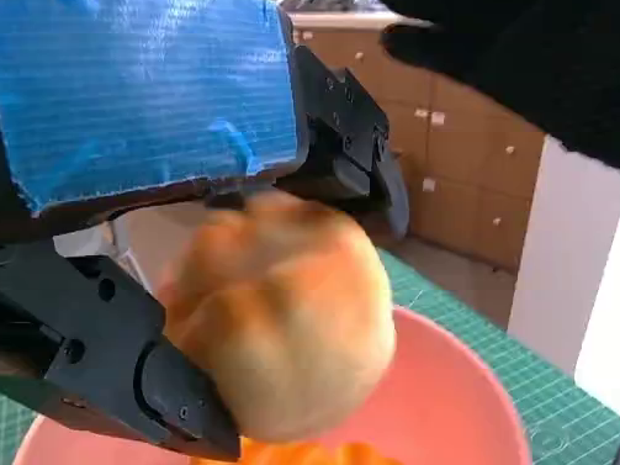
* **depth at the bowl at pixel (456,412):** 23 centimetres
* **the spot at (464,325) camera depth:** 40 centimetres
* **farther from camera (the spot at (555,258) vs the spot at (466,146)):** The spot at (466,146)
* **sensor-to-spot at (491,174) distance:** 171 centimetres
* **estimated depth of the spot at (571,215):** 87 centimetres
* **foreground pick, the spot at (598,448) vs the spot at (505,358):** The spot at (598,448)
